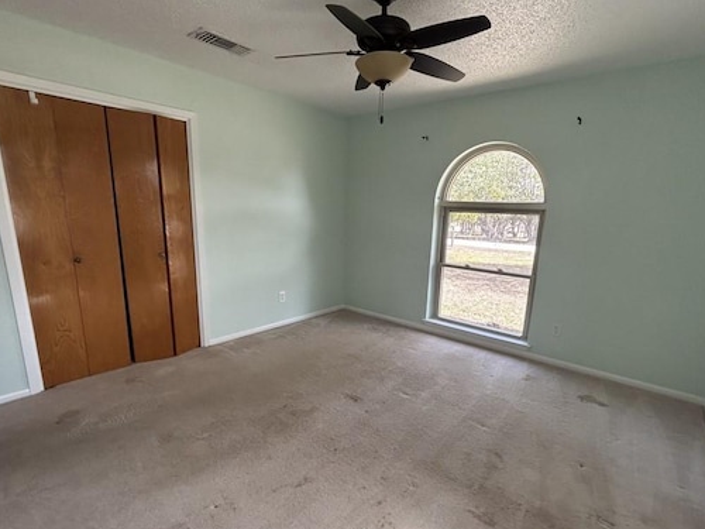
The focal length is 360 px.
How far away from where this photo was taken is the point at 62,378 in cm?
283

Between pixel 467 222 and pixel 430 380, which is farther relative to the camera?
pixel 467 222

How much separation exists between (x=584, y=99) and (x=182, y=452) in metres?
4.00

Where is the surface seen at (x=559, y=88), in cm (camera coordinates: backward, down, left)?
(-321, -152, -181)

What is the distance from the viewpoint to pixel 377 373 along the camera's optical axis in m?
3.14

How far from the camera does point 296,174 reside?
14.2ft

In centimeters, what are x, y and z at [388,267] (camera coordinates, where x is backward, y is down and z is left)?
(-462, 5, -47)

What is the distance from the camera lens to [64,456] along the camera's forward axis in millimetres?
2013

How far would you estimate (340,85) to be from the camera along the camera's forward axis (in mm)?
3539

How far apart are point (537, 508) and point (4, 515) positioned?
2.53m

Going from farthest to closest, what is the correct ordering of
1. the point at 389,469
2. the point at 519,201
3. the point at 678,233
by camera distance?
the point at 519,201 → the point at 678,233 → the point at 389,469

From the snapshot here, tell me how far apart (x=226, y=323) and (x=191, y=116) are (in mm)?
2022

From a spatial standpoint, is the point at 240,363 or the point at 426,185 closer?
the point at 240,363

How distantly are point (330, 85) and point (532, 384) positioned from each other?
3287mm

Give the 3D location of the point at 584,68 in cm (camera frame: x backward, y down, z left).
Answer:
(-291, -153, -184)

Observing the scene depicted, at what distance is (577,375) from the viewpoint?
3.13 meters

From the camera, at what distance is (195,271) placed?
3564mm

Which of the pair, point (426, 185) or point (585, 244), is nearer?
point (585, 244)

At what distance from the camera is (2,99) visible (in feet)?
8.10

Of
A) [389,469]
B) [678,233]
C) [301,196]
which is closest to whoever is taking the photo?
[389,469]

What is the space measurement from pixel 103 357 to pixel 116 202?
4.29 ft

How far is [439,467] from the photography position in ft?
6.43

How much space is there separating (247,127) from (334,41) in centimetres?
149
